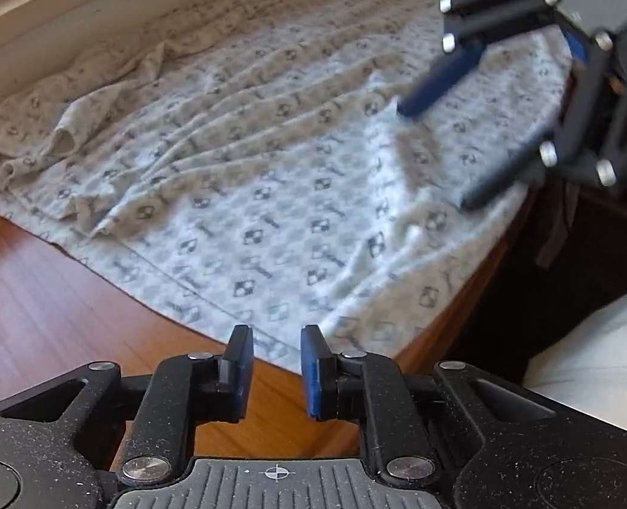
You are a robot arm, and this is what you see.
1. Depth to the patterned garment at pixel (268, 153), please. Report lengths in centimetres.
27.2 centimetres
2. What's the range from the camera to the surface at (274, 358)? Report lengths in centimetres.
18.4 centimetres
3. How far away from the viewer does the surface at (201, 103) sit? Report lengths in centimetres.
31.6 centimetres
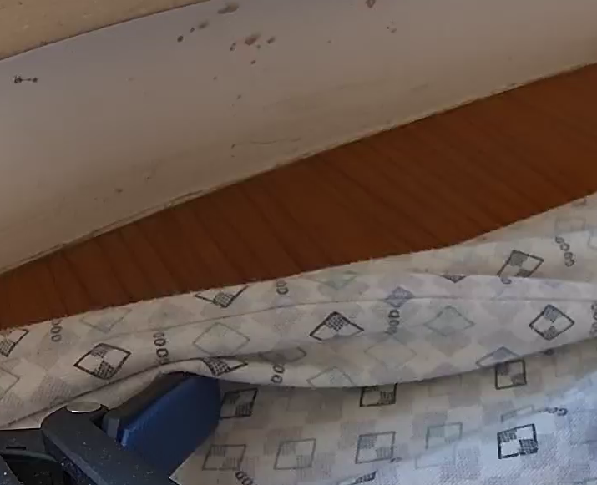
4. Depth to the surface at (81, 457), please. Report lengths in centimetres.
8.5 centimetres
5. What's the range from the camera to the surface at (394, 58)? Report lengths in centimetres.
24.1 centimetres
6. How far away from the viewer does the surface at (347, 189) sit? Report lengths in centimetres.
22.7 centimetres
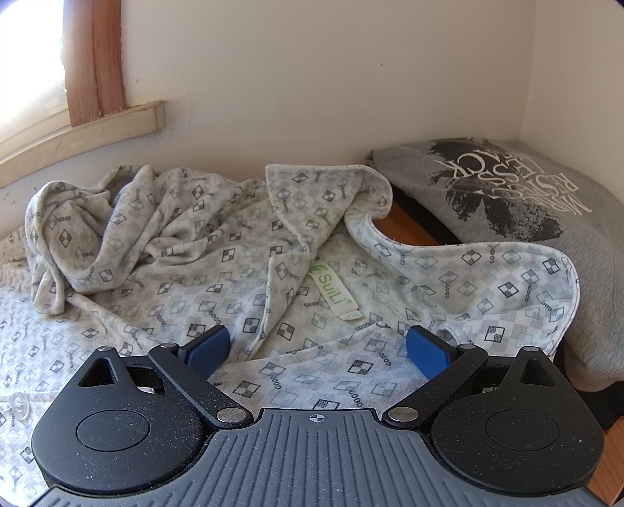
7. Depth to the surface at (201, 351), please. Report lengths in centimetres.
10.5 centimetres
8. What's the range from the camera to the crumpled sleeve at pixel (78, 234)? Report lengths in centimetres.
20.5 centimetres
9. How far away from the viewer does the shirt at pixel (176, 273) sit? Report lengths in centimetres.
24.8 centimetres
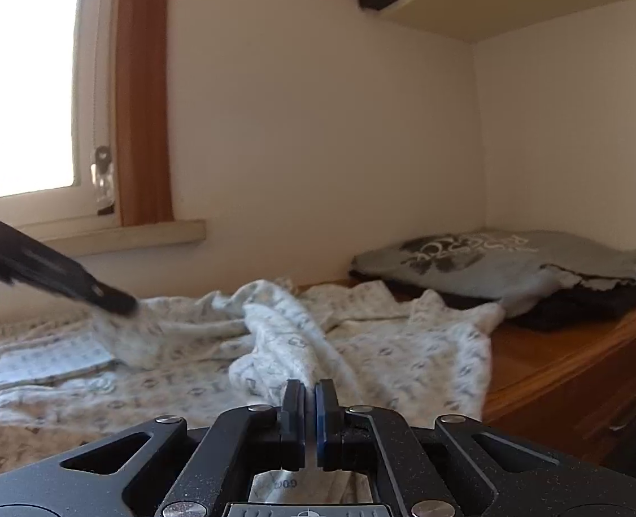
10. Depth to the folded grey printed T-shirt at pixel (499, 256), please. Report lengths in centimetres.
45.6 centimetres
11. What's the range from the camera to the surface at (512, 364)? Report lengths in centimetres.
29.1 centimetres
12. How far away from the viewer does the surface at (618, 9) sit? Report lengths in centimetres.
44.2 centimetres
